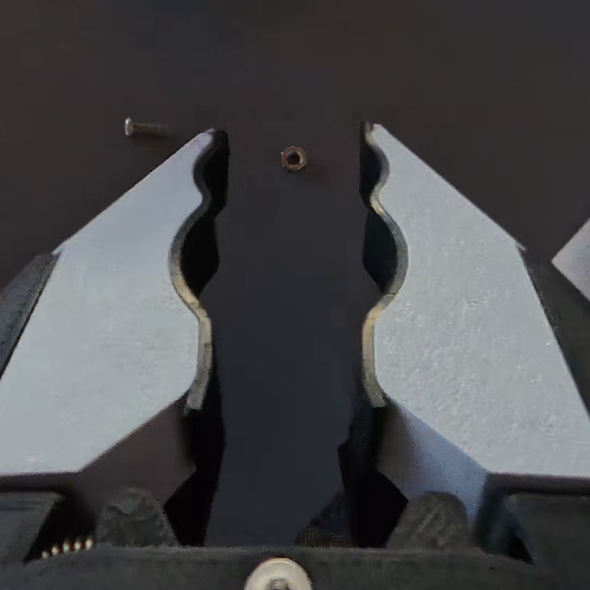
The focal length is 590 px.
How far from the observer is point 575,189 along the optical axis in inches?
6.78

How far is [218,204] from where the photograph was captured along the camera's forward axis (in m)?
0.129

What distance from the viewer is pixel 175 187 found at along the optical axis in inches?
4.25

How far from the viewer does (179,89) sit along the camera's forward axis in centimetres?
16.5

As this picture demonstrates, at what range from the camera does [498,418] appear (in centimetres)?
7.2

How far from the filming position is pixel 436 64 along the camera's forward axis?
0.563 ft

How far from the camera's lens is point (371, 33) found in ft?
0.559

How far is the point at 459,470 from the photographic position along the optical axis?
6.9 cm
